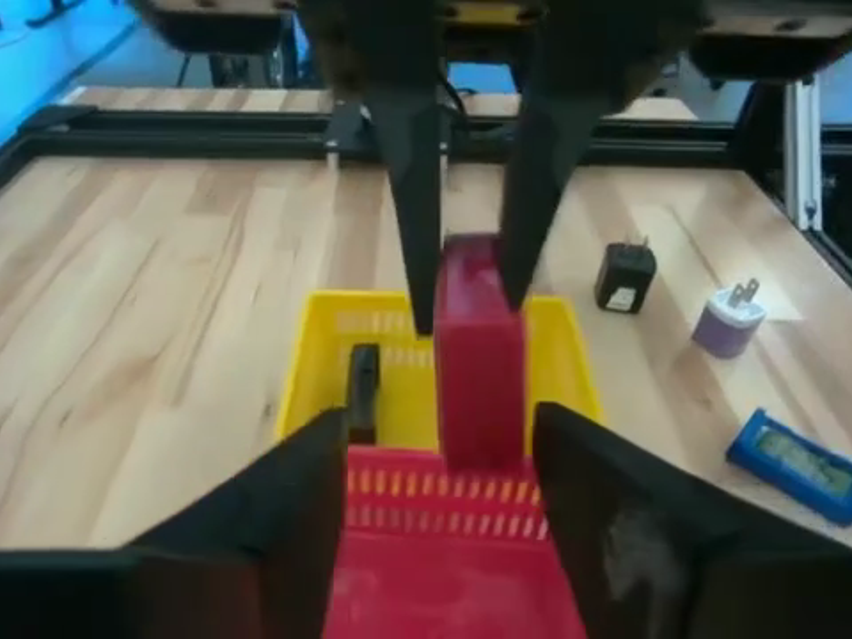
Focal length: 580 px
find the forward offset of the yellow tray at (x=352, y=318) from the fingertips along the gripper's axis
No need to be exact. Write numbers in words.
Two hundred twenty-two millimetres.
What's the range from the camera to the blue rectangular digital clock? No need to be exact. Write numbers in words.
Two hundred ninety-nine millimetres.
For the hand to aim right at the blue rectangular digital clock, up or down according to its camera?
Down.
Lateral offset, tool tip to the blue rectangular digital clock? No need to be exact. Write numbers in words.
Two hundred eight millimetres to the right.
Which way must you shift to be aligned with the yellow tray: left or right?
Left.
